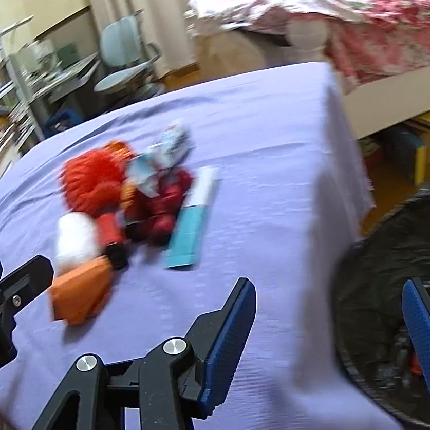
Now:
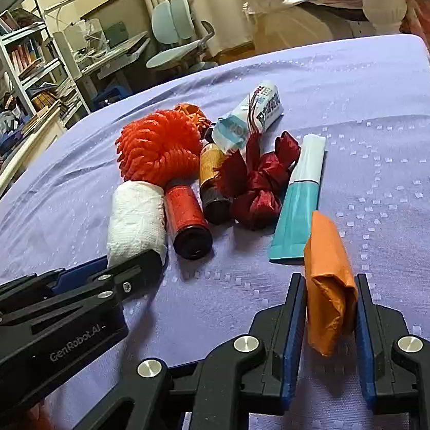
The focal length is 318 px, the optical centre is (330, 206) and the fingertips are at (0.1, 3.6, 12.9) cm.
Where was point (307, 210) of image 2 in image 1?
[192, 228]
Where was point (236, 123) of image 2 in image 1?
[150, 159]
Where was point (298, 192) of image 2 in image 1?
[186, 215]
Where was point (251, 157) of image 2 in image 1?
[159, 187]
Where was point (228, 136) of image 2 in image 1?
[143, 170]
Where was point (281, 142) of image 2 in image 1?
[179, 174]
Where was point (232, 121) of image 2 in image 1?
[146, 157]
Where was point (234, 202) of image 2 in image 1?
[142, 224]
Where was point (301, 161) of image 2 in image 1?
[194, 189]
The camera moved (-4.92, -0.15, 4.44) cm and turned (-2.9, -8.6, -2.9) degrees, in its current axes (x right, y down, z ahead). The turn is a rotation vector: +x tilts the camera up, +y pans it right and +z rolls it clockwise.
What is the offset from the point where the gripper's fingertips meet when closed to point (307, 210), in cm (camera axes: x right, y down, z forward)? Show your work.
Match in image 1: (192, 228)
Lens distortion: too large to triangulate
Estimated depth ≈ 16.9 cm
Right of the camera = (x - centre x) × depth / focal length = (307 - 330) × 16.9 / 318 = -1.2 cm
Down from the camera = (y - centre y) × depth / focal length = (210 - 206) × 16.9 / 318 = 0.2 cm
From the fingertips = (right, down, depth) - fingertips = (-1.2, 0.2, 16.9) - (0.1, 3.6, 12.9) = (-1.3, -3.4, 4.0) cm
If I closed now, would that point be between the fingertips? no
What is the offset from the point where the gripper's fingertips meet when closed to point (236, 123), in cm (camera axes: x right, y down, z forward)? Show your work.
Match in image 1: (150, 159)
Lens distortion: too large to triangulate
Estimated depth ≈ 21.0 cm
Right of the camera ≈ -6.6 cm
Down from the camera ≈ -5.8 cm
From the fingertips = (right, down, depth) - fingertips = (-6.6, -5.8, 21.0) - (0.1, 3.6, 12.9) = (-6.7, -9.4, 8.1) cm
If I closed now, would that point be between the fingertips? no
